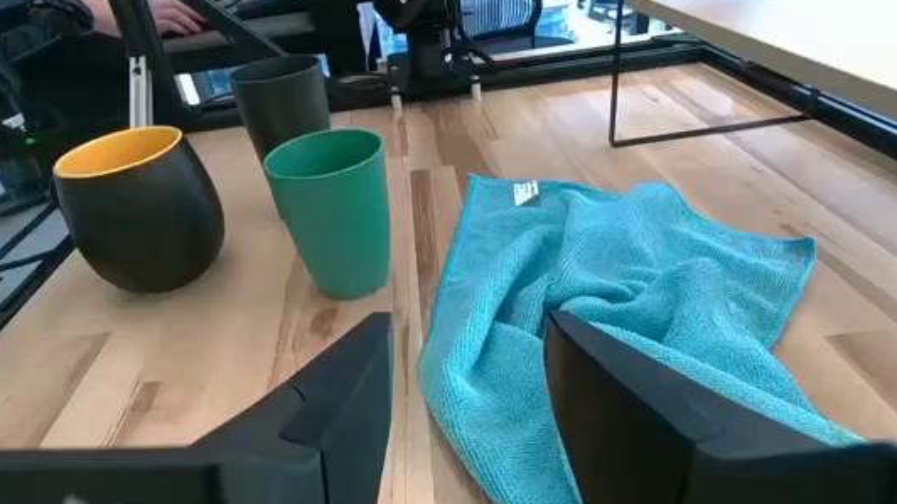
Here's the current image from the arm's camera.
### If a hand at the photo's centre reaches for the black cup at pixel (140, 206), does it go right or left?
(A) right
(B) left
(B) left

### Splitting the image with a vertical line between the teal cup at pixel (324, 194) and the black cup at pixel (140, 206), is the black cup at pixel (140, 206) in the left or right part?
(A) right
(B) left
(B) left

